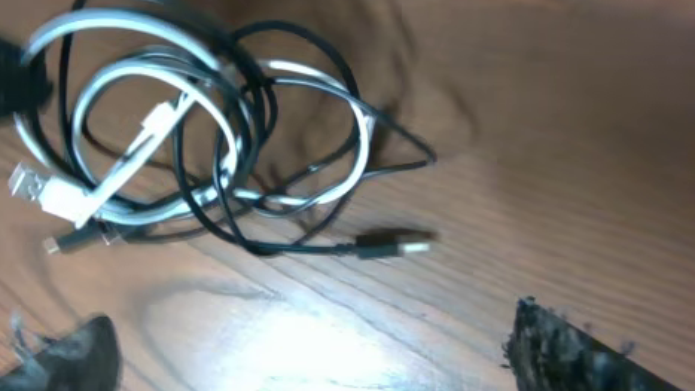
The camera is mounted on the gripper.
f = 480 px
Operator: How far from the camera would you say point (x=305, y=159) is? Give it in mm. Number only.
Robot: 257
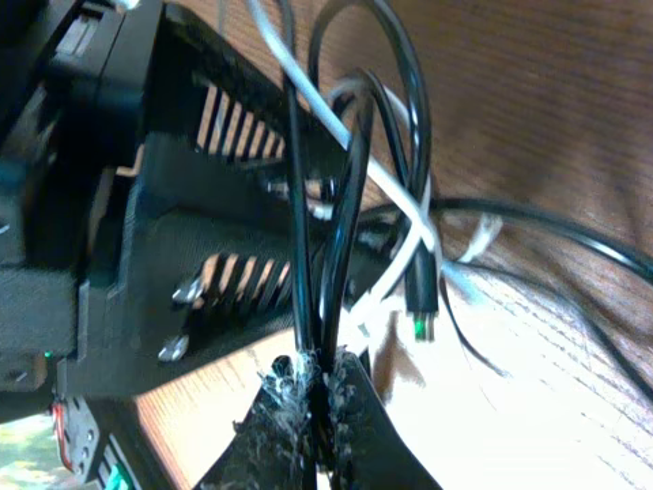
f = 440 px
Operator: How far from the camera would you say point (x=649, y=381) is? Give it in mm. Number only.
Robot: 143
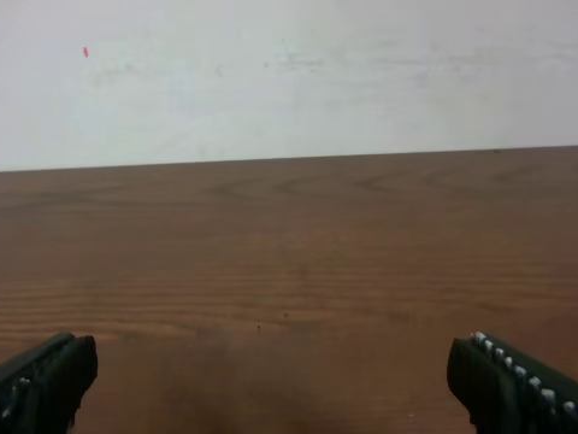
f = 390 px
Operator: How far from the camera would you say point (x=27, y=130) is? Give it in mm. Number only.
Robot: 560
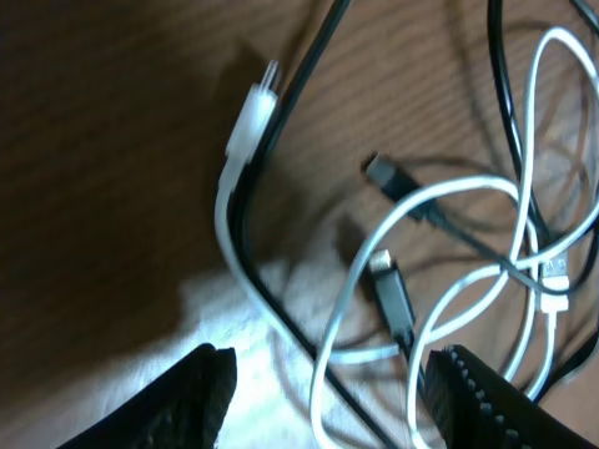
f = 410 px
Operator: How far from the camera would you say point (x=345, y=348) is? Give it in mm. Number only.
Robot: 132
